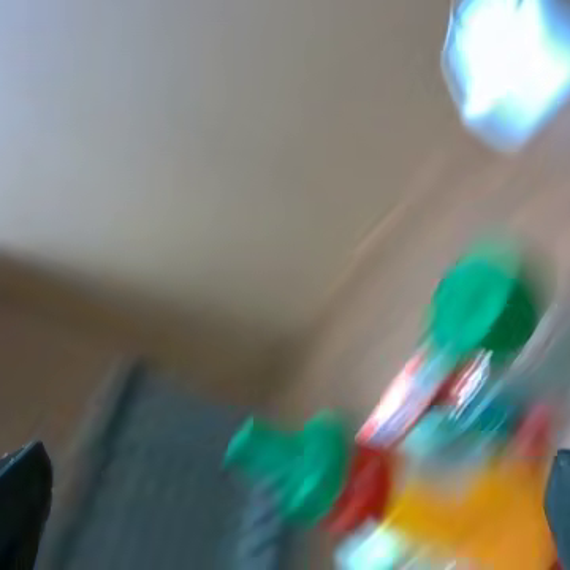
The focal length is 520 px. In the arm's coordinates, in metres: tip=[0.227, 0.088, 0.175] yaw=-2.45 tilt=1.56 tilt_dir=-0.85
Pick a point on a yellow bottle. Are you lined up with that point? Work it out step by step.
Yellow bottle: pixel (478, 507)
Where the gripper would land, going straight down: right of the image
Error right in the image: about -0.061 m
Error up in the image: about 0.078 m
Image right, in the arm's axes = (cos(yaw), sin(yaw)) = (cos(-2.45), sin(-2.45)) = (-0.770, -0.638)
Image up, in the arm's axes = (-sin(yaw), cos(yaw)) = (0.638, -0.770)
Move = error right * image right + error up * image up = -0.061 * (-0.770, -0.638) + 0.078 * (0.638, -0.770) = (0.097, -0.021) m
Target = tip + move = (0.227, 0.088) + (0.097, -0.021) = (0.324, 0.067) m
Length of the move = sqrt(0.097^2 + (-0.021)^2) = 0.099 m
Lined up (within 0.02 m)? 0.099 >= 0.02, so no
